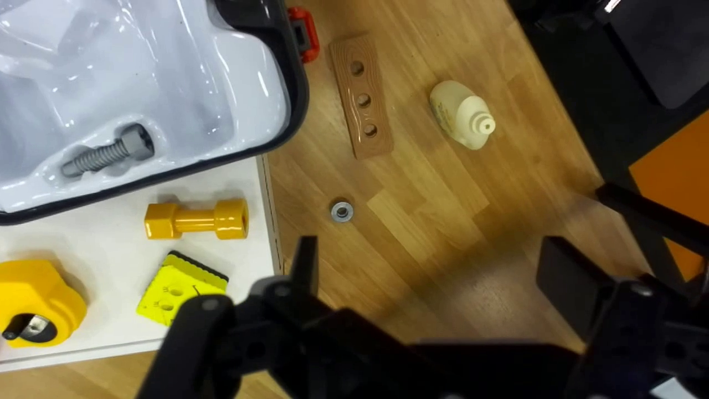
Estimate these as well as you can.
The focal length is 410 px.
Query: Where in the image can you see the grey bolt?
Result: (111, 151)
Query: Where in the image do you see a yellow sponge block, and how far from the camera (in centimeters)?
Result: (177, 288), 31.4cm
